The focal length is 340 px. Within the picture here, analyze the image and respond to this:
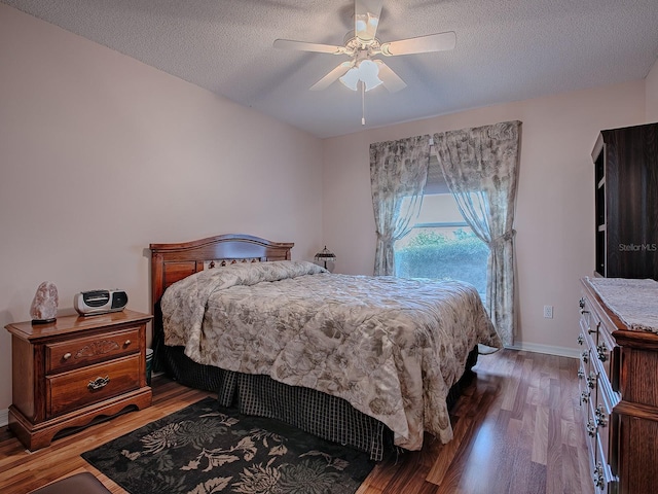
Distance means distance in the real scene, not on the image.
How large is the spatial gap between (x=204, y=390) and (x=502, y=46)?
3.45m

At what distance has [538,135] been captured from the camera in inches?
137

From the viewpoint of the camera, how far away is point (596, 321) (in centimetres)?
141

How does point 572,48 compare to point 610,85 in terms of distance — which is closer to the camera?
point 572,48

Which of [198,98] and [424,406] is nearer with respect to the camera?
[424,406]

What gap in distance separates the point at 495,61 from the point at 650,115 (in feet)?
4.80

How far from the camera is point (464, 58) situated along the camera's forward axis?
2.69m

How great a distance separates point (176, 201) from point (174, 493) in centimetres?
226

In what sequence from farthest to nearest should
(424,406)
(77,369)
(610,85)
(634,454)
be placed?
(610,85) → (77,369) → (424,406) → (634,454)

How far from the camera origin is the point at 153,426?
207cm

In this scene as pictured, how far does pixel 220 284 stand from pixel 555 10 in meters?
2.92

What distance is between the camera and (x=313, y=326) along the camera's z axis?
193 cm

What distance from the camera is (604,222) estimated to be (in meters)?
2.67

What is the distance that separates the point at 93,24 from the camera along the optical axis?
7.55ft

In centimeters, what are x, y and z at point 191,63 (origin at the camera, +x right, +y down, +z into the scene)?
(-114, -153, 281)

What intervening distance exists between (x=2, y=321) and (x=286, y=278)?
6.58 feet

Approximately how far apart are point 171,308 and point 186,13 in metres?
2.08

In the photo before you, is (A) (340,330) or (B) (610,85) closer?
(A) (340,330)

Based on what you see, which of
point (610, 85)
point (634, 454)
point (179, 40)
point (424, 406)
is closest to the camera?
point (634, 454)

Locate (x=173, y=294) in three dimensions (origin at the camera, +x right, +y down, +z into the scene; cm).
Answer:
(-124, 38, 269)

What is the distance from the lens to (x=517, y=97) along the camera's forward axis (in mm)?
3449

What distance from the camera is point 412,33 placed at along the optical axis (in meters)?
2.39

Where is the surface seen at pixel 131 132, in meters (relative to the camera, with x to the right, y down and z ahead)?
(-1.60, -0.93, 2.73)
